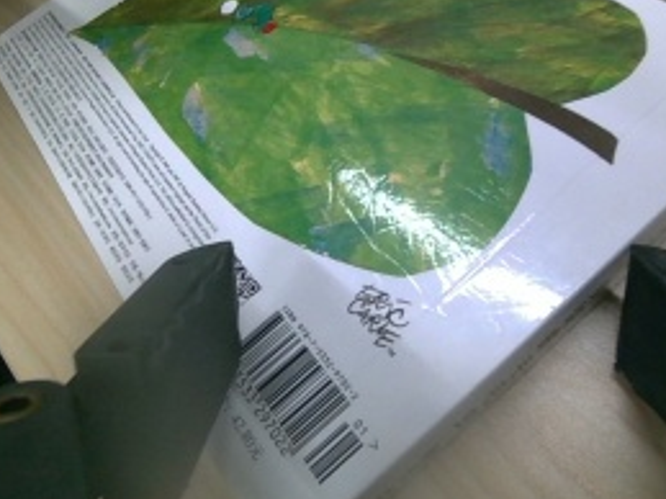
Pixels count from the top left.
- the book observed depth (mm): 119
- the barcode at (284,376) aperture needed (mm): 11
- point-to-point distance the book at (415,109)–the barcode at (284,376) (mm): 62
